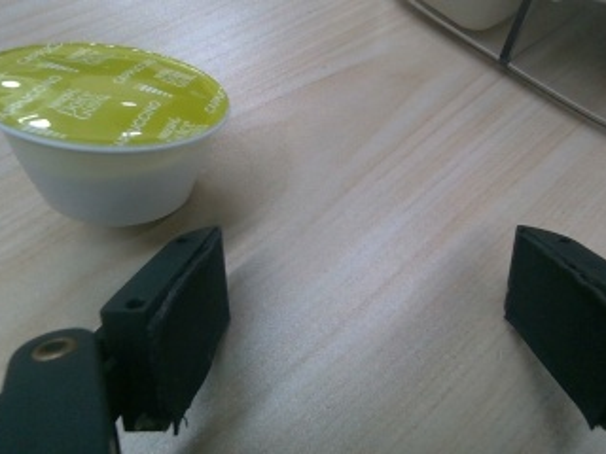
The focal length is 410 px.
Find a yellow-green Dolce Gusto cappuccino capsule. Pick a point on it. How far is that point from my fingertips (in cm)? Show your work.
Where the fingertips would meet: at (362, 254), depth ≈ 11.4 cm
Yellow-green Dolce Gusto cappuccino capsule: at (103, 108), depth ≈ 9.2 cm
Ahead = object depth − fingertip depth = 9.2 − 11.4 = -2.2 cm
Right of the fingertips ≈ -6.0 cm
Down from the fingertips ≈ -3.4 cm
Straight-line distance = √(ahead² + right² + down²) = √((-2.2)² + (-6.0)² + (-3.4)²) = 7.2 cm
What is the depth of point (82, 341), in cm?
6.2
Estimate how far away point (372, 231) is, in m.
0.12
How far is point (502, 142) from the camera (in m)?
0.14
